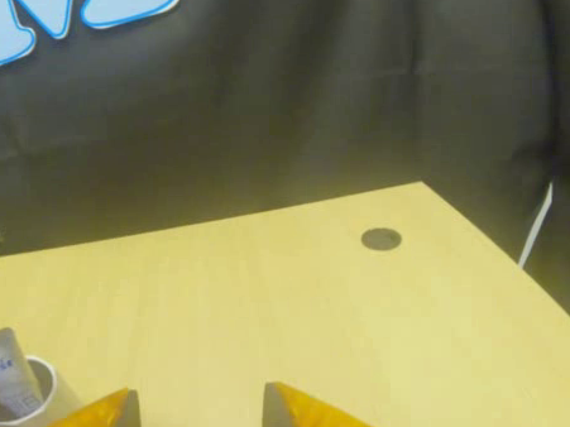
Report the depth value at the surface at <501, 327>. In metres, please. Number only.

0.353

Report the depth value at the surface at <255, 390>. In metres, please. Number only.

0.327

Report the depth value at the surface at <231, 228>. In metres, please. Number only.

0.595

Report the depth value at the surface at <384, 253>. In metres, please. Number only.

0.495

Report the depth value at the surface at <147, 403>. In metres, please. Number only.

0.313

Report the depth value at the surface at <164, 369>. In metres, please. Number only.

0.353

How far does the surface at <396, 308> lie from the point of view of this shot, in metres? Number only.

0.405

